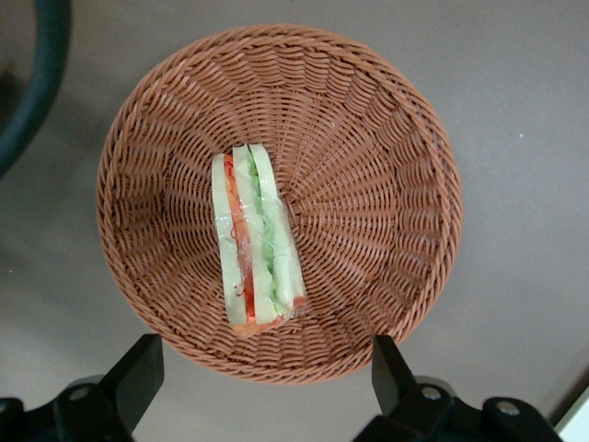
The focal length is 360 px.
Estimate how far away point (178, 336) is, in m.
0.314
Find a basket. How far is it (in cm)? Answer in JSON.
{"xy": [386, 184], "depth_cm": 31.0}
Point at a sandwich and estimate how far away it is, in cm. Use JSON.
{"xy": [256, 244], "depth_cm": 24.6}
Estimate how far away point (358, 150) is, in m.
0.304
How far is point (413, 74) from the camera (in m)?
0.300
